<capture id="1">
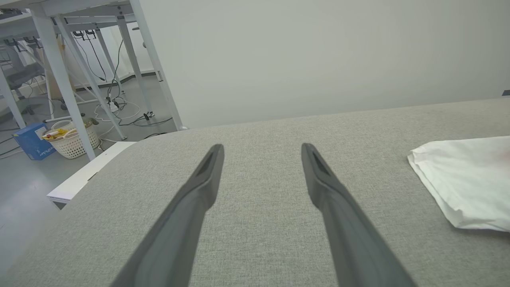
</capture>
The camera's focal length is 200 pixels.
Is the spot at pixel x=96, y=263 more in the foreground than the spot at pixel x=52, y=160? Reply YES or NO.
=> YES.
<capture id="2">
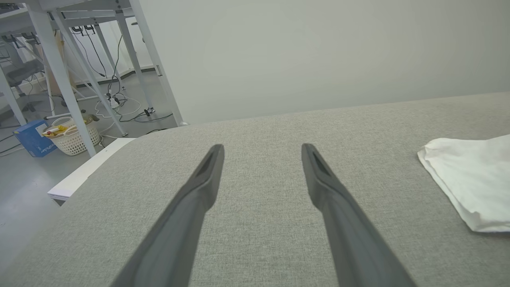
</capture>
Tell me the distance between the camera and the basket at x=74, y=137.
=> Approximately 109.0cm.
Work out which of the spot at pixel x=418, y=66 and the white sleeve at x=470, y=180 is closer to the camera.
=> The white sleeve at x=470, y=180.
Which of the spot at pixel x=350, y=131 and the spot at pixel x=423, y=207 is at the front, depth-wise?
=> The spot at pixel x=423, y=207.
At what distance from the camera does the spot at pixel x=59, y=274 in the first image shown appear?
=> Approximately 20.3cm.
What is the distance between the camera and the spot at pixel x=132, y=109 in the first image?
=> Approximately 176.7cm.
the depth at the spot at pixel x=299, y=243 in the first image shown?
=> Approximately 19.7cm.
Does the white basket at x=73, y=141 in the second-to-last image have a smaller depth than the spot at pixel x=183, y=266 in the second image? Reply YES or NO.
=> NO.
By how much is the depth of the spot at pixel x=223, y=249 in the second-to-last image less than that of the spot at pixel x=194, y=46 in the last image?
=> 37.3cm.
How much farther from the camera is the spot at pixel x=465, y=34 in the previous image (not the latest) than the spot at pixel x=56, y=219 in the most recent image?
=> 24.1cm.
